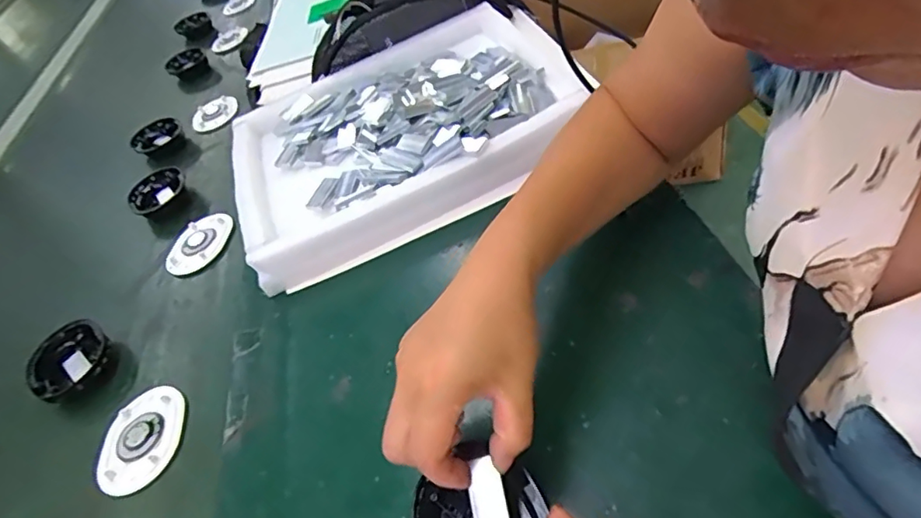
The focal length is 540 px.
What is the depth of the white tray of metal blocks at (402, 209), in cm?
60.2
